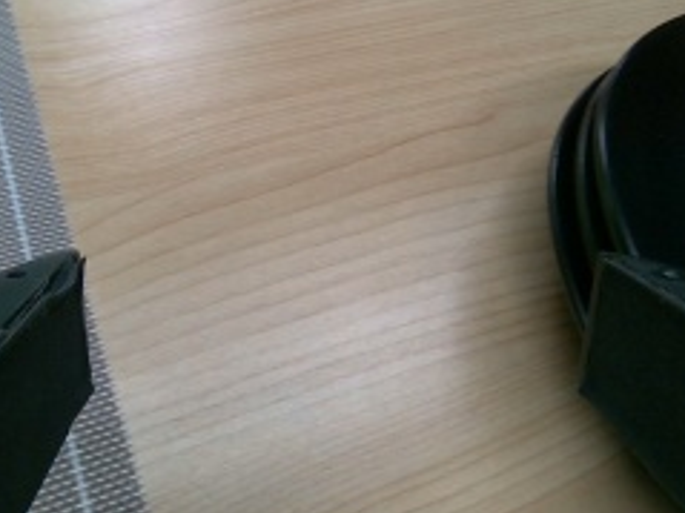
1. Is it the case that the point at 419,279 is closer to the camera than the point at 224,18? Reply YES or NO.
YES
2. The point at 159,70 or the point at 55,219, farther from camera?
The point at 159,70
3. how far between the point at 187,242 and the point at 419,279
Approx. 0.070 m
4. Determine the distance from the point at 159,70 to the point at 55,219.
Approx. 0.070 m
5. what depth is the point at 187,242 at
Approx. 0.179 m
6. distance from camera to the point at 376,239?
Approx. 0.195 m
